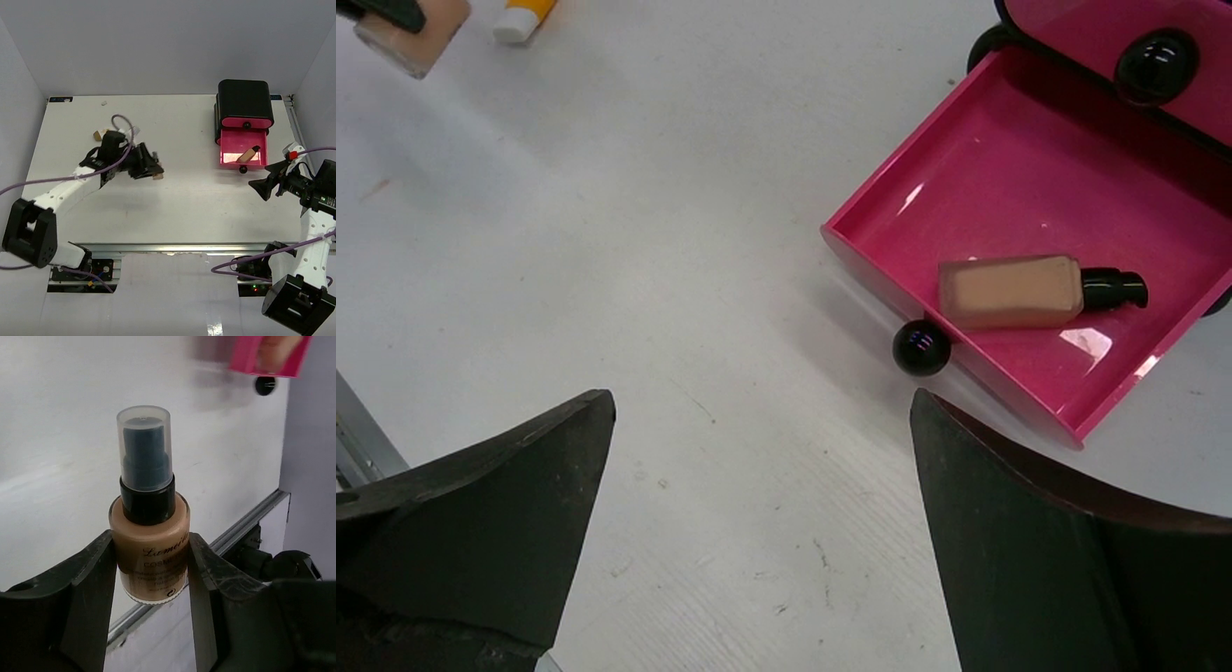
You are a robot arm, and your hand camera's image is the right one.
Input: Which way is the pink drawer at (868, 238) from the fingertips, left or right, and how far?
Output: 5.6 cm right to line up with the pink drawer at (868, 238).
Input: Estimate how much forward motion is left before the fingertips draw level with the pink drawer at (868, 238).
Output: Looks like 17.7 cm.
